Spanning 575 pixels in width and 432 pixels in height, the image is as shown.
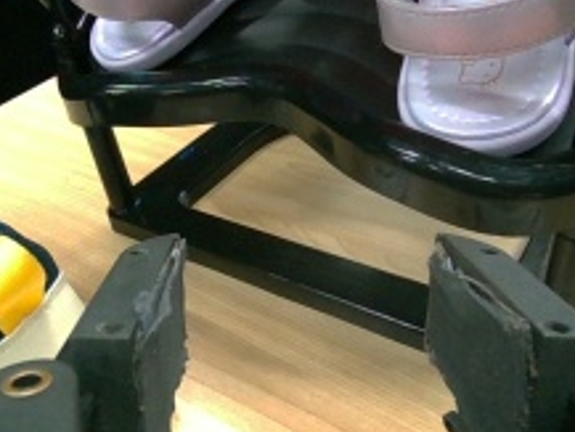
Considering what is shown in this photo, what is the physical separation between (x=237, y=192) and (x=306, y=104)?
15.9 cm

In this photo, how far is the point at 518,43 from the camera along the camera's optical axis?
0.155 meters

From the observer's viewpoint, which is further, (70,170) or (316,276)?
(70,170)

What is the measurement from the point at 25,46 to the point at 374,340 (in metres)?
1.200

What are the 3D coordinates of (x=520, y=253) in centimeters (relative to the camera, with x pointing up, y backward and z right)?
(-1.9, -29.3, 11.6)

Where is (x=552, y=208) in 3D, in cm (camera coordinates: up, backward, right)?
(0.2, -17.5, 7.9)

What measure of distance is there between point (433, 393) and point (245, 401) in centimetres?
7.9

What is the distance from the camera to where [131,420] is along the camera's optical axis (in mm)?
72

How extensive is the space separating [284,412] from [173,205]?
15.7 cm

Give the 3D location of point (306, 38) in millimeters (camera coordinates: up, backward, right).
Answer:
(76, -252, 8)

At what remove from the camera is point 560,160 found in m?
0.175

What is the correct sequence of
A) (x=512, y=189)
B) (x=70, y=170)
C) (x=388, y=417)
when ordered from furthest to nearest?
(x=70, y=170)
(x=388, y=417)
(x=512, y=189)

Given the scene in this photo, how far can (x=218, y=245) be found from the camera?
0.314 metres

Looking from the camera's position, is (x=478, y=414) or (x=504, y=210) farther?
(x=504, y=210)

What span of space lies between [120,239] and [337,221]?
0.434ft

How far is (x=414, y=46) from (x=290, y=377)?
0.495 feet

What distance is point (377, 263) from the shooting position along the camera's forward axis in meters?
0.304

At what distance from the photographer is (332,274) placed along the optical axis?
11.21 inches

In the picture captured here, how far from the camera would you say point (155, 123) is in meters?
0.260

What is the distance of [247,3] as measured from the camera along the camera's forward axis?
27.6 centimetres

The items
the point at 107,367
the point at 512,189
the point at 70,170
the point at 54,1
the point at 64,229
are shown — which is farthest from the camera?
the point at 70,170

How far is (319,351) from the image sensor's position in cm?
26.2

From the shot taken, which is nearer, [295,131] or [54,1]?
[295,131]
